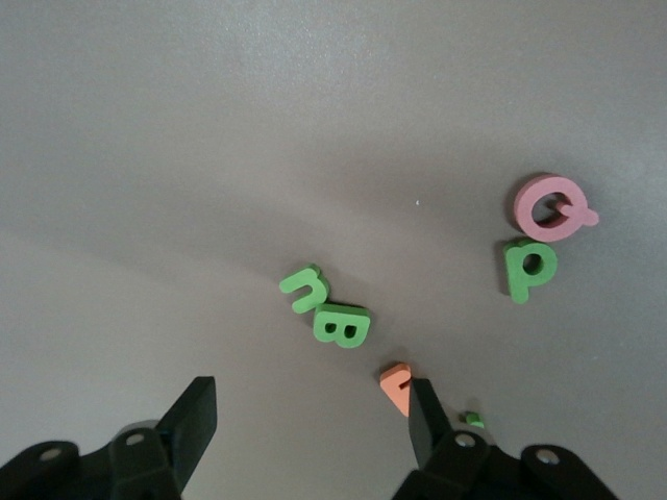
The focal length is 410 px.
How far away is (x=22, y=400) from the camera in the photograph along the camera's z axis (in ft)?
0.982

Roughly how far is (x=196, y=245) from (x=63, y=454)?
5.94 inches

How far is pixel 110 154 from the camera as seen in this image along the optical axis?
228 millimetres

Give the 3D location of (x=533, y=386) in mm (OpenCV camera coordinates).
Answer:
(119, 80, 243)

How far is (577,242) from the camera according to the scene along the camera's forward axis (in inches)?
8.35

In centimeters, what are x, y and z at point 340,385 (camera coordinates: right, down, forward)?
(0.2, 8.5, 26.1)

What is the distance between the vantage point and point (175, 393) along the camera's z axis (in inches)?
11.01

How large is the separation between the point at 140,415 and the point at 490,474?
0.268 metres

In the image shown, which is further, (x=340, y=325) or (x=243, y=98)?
(x=340, y=325)

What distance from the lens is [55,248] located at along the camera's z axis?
253 millimetres

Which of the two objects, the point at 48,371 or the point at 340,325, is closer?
the point at 340,325

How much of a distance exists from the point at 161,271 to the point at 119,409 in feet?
0.398

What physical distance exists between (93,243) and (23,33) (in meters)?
0.116

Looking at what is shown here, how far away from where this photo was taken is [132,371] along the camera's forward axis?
278 millimetres

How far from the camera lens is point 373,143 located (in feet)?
0.685

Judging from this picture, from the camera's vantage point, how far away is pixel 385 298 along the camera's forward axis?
23.7 centimetres

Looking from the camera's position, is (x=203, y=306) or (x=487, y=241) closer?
(x=487, y=241)

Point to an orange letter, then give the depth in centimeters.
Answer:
[395, 383], 24.6 centimeters
